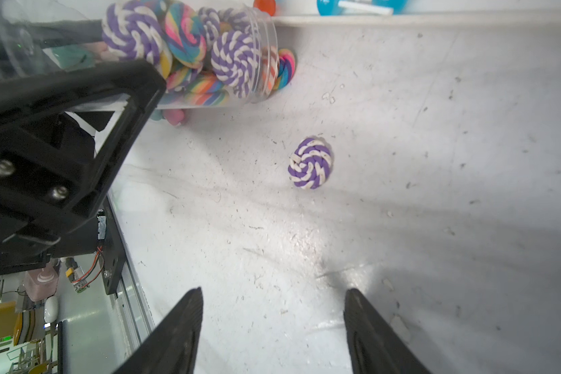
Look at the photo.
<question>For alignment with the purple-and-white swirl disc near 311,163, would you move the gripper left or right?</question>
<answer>Right</answer>
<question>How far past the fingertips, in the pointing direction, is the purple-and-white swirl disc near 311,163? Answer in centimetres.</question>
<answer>4.8 cm</answer>
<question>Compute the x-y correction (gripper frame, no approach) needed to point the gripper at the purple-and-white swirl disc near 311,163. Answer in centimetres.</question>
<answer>Right: 2.0 cm / up: 3.7 cm</answer>
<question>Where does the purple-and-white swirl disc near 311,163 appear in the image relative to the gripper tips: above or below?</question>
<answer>Above</answer>
